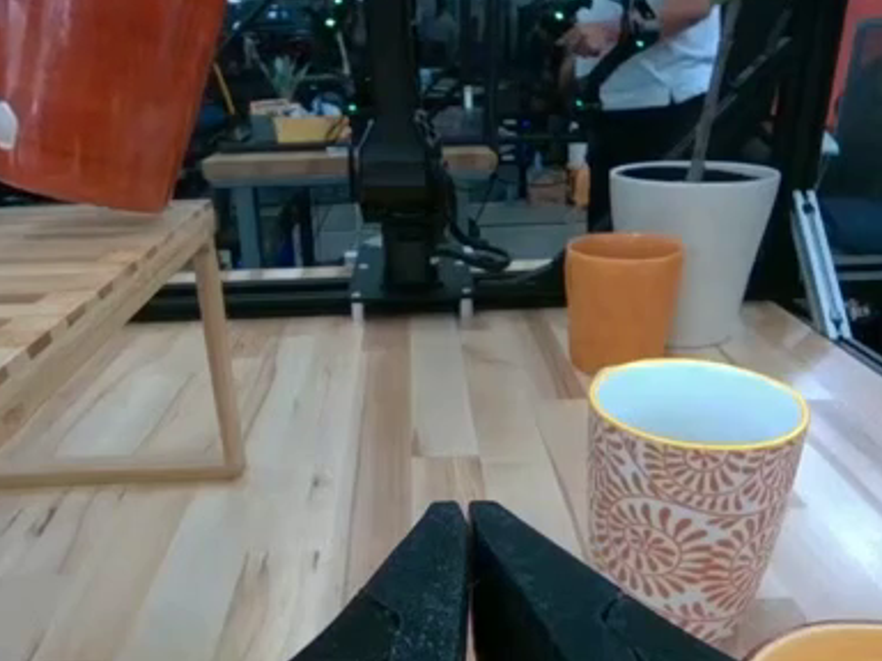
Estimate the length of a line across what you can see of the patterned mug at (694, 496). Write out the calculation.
Physical span ≈ 8.0 cm
Edge pixels: (592, 472), (781, 518)
Span in pixels = √((781 - 592)² + (518 - 472)²) = 195 px
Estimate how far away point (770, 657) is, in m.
0.201
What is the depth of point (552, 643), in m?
0.066
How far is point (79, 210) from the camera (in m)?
0.408
